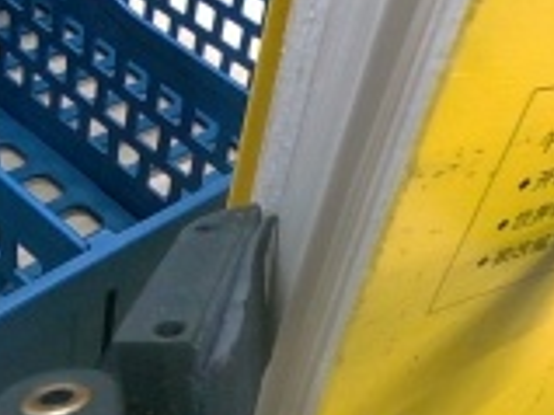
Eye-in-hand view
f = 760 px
Q1. Does the surface at (381, 214) lie beyond 0.04 meters of the camera?
A1. yes

Q2. I'd like the distance from the camera to the surface at (367, 8). Give it in meters.
A2. The image puts the surface at (367, 8) at a depth of 0.072 meters.

Q3. What's the camera's distance to the surface at (203, 106)? Give it in meters.
A3. In this image, the depth of the surface at (203, 106) is roughly 0.259 meters.

Q4. What's the 3D distance the surface at (381, 214) to the surface at (158, 165)? Give it in meters.
A4. The distance separating the surface at (381, 214) and the surface at (158, 165) is roughly 0.216 meters.

Q5. Of the two, the surface at (148, 106) and the surface at (378, 116), which is closest to the camera?
A5. Between the surface at (148, 106) and the surface at (378, 116), the one more in the foreground is the surface at (378, 116).

